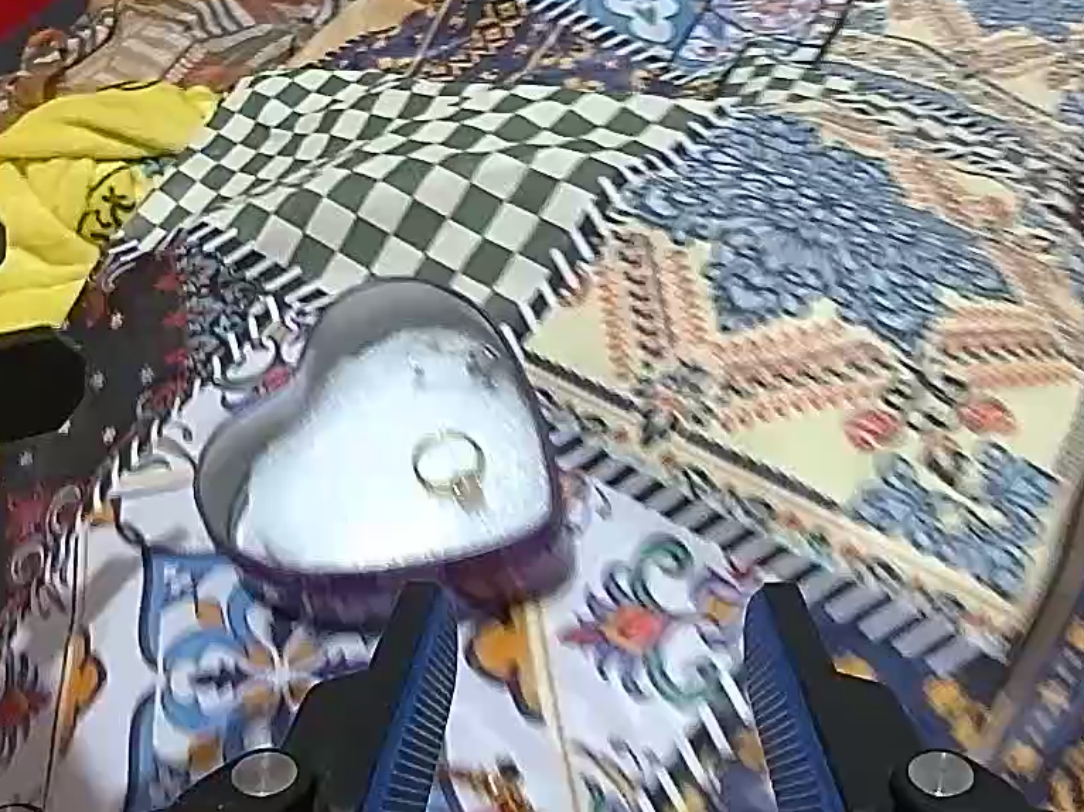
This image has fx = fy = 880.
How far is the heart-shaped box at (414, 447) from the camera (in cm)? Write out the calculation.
True span ≈ 9.9 cm
Endpoints: (194, 488), (545, 424)
Span in the image = √((545 − 194)² + (488 − 424)²) = 357 px
Depth = focal length × true span ÷ span in the image = 880 × 9.9 ÷ 357 = 24.4 cm
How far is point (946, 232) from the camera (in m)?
0.302
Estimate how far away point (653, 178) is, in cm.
28.9
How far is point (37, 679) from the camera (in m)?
0.217
